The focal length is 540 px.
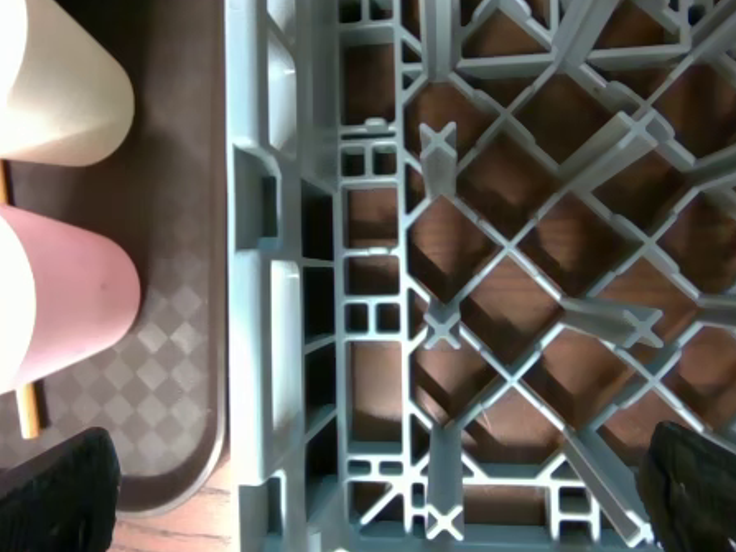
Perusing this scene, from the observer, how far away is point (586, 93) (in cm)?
22.9

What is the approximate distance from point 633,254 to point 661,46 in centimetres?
8.3

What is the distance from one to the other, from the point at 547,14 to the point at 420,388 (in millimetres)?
168

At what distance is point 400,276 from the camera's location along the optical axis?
8.82 inches

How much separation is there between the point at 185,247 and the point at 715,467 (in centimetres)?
22.8

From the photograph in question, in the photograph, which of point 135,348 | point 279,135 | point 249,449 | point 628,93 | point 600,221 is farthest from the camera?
point 135,348

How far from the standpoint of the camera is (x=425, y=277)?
0.240m

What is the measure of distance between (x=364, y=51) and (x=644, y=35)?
119mm

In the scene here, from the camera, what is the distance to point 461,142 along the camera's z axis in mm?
234

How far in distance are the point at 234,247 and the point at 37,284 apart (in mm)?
79

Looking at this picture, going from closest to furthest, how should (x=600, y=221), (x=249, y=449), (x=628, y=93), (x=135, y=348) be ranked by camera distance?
(x=249, y=449), (x=628, y=93), (x=600, y=221), (x=135, y=348)

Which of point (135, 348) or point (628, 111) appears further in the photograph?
point (135, 348)

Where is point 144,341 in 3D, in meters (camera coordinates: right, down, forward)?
(-0.107, 0.032, 0.256)

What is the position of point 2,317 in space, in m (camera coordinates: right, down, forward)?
(-0.119, 0.013, 0.173)

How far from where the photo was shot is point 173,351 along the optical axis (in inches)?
10.00

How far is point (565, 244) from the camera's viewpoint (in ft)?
0.760

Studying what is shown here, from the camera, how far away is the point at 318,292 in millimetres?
232

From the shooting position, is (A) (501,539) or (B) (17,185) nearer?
(A) (501,539)

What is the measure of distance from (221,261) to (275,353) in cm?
9.0

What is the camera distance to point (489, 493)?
0.233 m

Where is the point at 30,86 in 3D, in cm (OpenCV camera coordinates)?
(-11.5, -6.5, 18.1)

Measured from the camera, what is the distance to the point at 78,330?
20.6 centimetres

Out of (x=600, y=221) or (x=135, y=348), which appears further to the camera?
(x=135, y=348)
